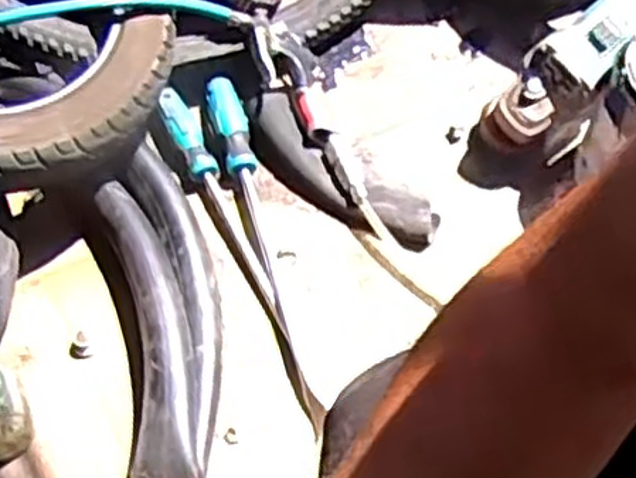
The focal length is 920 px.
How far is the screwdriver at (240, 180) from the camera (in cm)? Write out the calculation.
Edge pixels: (216, 77), (312, 419)
Real span across the line of sight ≈ 31.9 cm
Apparent span = √((312 − 216)² + (419 − 77)²) = 355 px
Distance from the camera = focal length × real span ÷ apparent span = 920 × 31.9 ÷ 355 = 82.7 cm
